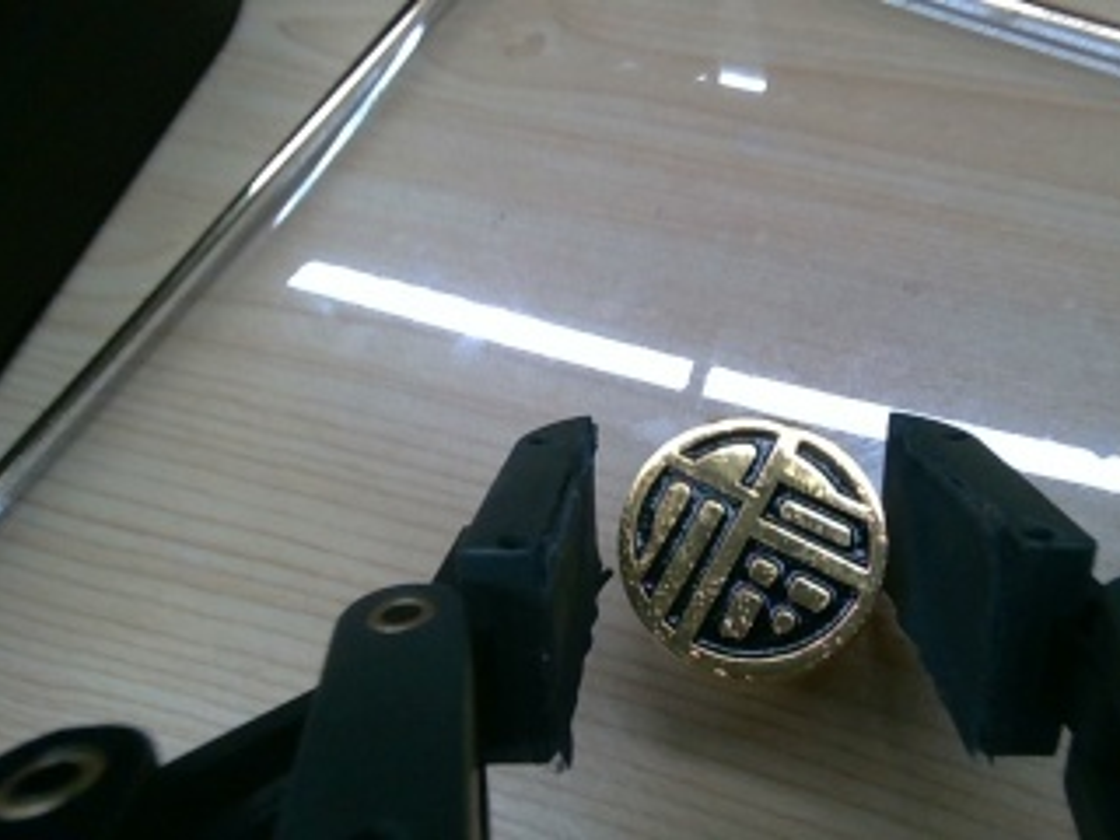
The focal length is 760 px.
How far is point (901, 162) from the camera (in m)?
0.144
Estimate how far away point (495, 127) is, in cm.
15.8
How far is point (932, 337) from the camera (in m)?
0.131
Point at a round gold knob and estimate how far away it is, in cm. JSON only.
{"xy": [754, 523], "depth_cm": 8.4}
